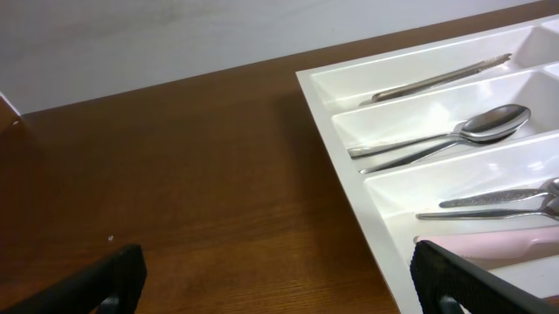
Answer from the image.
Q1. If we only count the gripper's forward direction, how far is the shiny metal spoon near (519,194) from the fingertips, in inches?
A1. ~5.7 in

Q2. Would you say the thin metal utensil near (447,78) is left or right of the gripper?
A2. Right

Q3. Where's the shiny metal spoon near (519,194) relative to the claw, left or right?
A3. Right

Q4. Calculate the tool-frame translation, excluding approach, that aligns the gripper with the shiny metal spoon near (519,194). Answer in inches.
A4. 8.6 in right, 2.8 in down

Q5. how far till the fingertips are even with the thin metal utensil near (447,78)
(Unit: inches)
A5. ~13.6 in

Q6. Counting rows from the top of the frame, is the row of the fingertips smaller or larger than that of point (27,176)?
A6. Larger

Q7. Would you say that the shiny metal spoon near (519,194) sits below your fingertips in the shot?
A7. No

